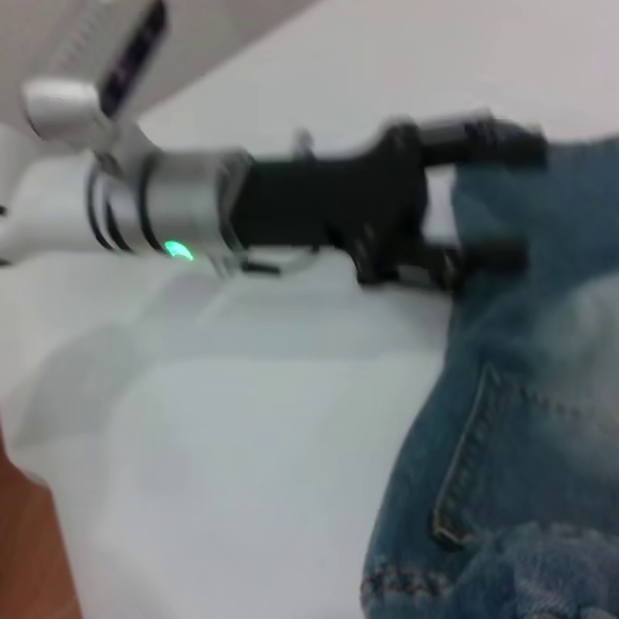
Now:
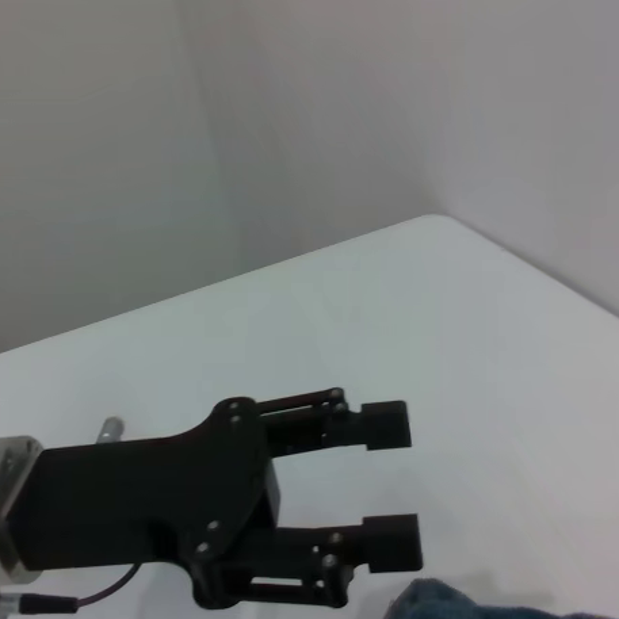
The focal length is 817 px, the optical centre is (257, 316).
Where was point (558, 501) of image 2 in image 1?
[534, 121]
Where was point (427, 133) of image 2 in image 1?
out of view
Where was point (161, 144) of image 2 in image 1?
out of view
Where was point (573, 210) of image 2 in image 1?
out of view
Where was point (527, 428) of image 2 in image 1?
[510, 87]
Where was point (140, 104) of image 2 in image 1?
out of view
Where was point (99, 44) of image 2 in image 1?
out of view
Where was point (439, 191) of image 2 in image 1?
out of view
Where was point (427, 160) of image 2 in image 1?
out of view
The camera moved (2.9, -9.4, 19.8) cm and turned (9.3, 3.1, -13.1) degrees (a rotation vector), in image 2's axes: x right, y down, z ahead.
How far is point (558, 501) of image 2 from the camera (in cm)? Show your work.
Match in image 1: (534, 121)
Lens distortion: small
Corrected for the turn = (534, 121) rotated by (-9.3, -3.1, 13.1) degrees = (502, 318)
Parallax in y = 318 - 501 = -183 px
Pixels from centre = 318 - 316 = 2 px
Depth = (focal length * move down - pixels from centre * move ahead) / parallax = (817 * (-9.4) - 2 * 19.8) / (-183) = (-7679.8 - 39.6) / (-183) = -7719.4 / (-183) = 42.2 cm
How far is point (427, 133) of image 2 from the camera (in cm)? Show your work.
Match in image 1: out of view, so can't triangulate
Depth by eye ≈ 72.1 cm
